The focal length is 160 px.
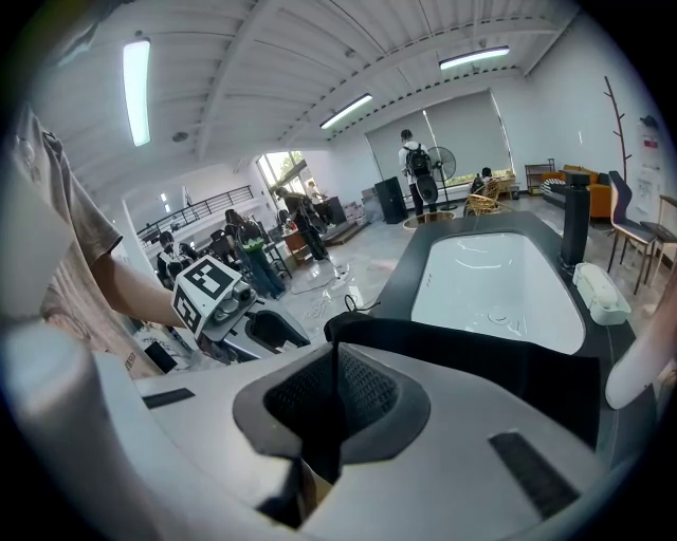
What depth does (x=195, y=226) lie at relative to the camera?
5.95 metres

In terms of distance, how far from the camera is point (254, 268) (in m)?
2.39

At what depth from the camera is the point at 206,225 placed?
628.9cm

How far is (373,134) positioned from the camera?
373.8 centimetres

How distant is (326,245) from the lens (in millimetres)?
4093

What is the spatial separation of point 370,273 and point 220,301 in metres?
2.00

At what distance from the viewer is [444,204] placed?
11.218 feet

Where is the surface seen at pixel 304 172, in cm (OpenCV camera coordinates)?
(-124.1, -347.9, 532.8)

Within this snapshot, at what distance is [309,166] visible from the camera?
5.10 metres

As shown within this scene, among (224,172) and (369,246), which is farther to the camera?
(224,172)

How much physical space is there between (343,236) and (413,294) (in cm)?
375.6

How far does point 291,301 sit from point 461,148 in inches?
196.09

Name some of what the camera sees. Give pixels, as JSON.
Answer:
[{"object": "white power strip", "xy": [601, 292]}]

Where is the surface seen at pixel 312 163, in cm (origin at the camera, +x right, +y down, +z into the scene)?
(-88.2, -363.9, 498.8)

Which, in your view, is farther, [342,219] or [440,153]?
[342,219]

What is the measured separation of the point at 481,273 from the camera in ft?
1.03

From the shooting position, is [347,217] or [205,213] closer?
[347,217]

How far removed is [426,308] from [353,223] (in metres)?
4.63
